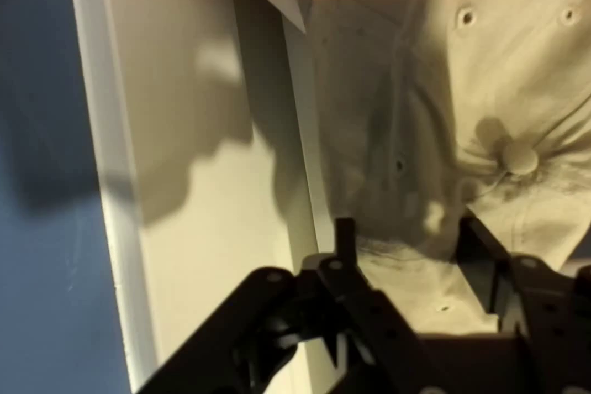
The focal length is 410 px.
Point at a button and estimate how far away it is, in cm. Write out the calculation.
Pixel: (520, 157)
Opposite edges: (520, 142), (520, 174)
Size in the image = 174 - 142 = 32 px
Physical size ≈ 1.3 cm
Depth = focal length × physical size / size in the image = 410 × 1.3 / 32 = 16.7 cm
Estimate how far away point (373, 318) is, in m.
0.093
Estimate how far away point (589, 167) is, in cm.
16.5
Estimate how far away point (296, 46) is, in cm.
24.6
